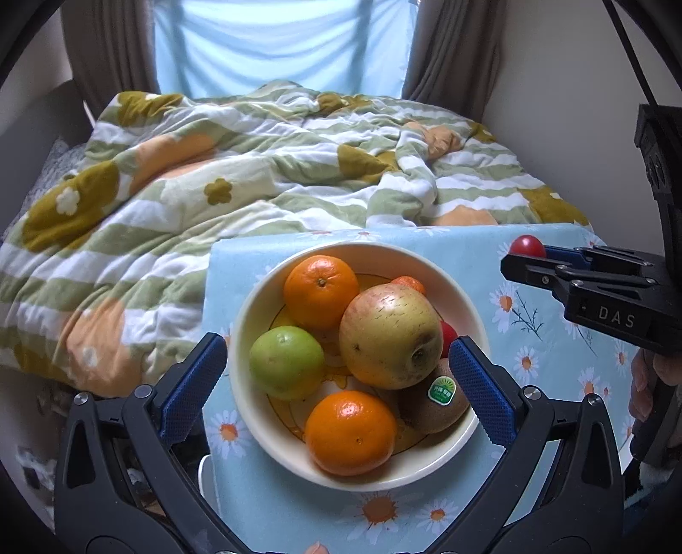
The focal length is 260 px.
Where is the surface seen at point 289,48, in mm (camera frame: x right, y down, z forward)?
(-244, -1040, 958)

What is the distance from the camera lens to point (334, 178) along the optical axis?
0.62 metres

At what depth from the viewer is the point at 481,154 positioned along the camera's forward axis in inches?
31.71

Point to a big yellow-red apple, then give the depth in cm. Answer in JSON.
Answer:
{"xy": [390, 337], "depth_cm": 14.0}

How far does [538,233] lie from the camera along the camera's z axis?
1.086 ft

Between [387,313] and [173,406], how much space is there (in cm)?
11.9

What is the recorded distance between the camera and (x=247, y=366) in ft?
0.55

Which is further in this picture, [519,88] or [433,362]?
[519,88]

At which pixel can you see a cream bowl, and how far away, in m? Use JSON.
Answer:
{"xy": [256, 307], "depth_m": 0.191}

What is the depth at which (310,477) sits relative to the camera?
11.9 cm

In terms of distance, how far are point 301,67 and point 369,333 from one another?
54.16 inches

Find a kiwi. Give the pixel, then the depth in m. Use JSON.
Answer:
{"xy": [439, 405], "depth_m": 0.146}

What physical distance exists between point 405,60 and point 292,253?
1.39 meters

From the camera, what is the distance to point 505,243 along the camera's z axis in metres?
0.30

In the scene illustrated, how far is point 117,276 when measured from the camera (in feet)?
1.34

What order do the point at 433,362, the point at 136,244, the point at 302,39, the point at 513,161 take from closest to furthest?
the point at 433,362, the point at 136,244, the point at 513,161, the point at 302,39

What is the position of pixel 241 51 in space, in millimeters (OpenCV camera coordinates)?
(-478, -1018, 906)

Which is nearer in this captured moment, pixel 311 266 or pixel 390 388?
pixel 390 388

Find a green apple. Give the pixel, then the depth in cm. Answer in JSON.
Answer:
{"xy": [287, 361], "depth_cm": 14.9}

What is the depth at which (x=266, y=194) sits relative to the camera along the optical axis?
22.35 inches

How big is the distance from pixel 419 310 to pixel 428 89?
4.535 ft
